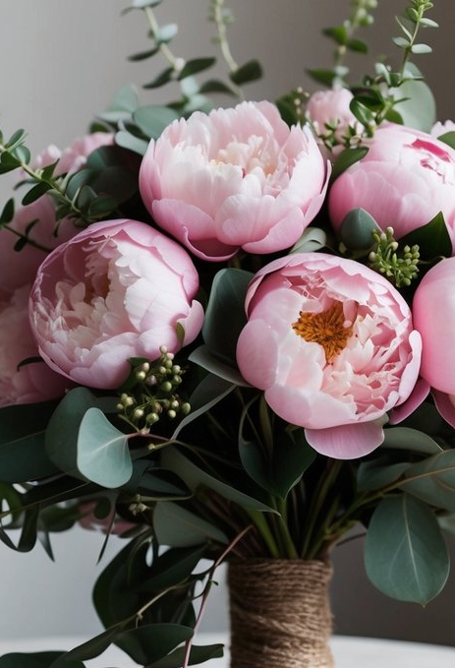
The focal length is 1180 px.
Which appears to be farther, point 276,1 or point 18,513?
point 276,1

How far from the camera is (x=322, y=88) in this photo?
87.9 inches

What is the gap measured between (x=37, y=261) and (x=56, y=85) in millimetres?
1147

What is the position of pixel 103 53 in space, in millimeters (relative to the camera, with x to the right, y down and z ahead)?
(-188, -424, 1824)

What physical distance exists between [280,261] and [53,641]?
760 millimetres

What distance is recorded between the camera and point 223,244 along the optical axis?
62 cm

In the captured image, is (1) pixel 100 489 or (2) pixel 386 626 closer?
(1) pixel 100 489

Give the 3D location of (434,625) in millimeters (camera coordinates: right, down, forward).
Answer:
(364, 510, 2030)

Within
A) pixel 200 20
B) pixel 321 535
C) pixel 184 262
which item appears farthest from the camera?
pixel 200 20

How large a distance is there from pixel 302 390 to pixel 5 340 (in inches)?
7.6

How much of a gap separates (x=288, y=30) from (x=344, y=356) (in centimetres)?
147

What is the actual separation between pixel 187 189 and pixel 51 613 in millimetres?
1372

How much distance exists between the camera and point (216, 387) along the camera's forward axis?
0.60 metres

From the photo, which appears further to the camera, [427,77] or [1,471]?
[427,77]

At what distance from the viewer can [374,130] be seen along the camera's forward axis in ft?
2.12

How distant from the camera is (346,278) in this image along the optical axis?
1.89 feet

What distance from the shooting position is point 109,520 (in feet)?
2.34

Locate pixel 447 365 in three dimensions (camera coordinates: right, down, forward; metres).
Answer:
(0.11, 0.02, 0.59)

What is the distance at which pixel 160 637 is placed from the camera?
0.60 metres

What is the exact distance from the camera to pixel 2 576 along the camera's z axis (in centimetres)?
181

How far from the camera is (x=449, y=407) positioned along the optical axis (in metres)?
0.62

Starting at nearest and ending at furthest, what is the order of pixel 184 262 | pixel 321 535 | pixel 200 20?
pixel 184 262 < pixel 321 535 < pixel 200 20

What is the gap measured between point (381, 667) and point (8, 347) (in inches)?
23.8
